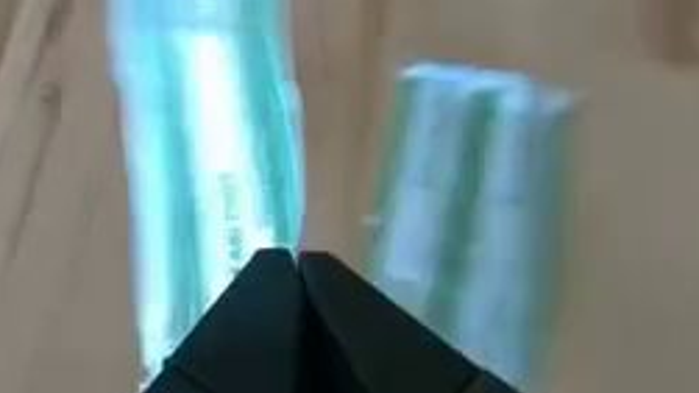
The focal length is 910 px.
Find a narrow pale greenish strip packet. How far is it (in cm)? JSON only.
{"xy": [469, 204], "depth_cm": 21.1}
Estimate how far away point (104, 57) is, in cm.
23.0
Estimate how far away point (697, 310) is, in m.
0.199
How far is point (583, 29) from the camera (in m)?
0.233
